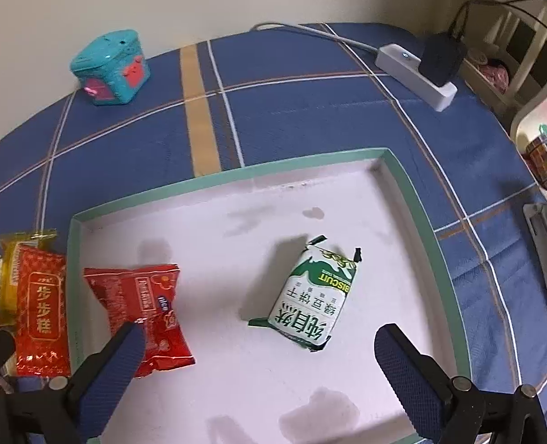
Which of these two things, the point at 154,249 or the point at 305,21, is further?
the point at 305,21

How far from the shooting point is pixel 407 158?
10.18 inches

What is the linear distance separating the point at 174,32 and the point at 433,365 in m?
0.478

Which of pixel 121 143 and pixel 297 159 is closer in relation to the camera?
pixel 297 159

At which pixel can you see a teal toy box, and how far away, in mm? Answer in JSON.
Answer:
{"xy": [113, 65], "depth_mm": 250}

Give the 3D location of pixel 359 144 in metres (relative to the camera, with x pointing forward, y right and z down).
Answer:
(0.264, 0.087, -0.079)

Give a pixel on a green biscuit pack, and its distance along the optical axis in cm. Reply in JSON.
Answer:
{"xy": [310, 289], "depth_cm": 17.5}

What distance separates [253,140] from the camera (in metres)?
0.265

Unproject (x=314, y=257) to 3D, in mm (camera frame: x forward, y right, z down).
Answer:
(184, 28, 24)

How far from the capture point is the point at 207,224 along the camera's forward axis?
22.6 centimetres

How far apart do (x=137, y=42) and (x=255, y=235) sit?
0.959ft

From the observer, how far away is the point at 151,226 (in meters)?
0.225

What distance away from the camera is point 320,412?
0.163 metres

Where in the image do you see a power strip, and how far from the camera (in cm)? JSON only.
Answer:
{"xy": [417, 74], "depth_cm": 28.8}

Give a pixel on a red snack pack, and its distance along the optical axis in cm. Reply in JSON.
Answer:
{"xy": [143, 304], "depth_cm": 16.0}

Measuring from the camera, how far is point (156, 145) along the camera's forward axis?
26.7 cm

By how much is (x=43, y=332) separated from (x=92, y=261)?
0.082m

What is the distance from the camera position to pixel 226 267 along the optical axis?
0.210m

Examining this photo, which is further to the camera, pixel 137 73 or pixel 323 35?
pixel 323 35

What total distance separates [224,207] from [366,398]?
7.56 inches

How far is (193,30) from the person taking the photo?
34.5 centimetres
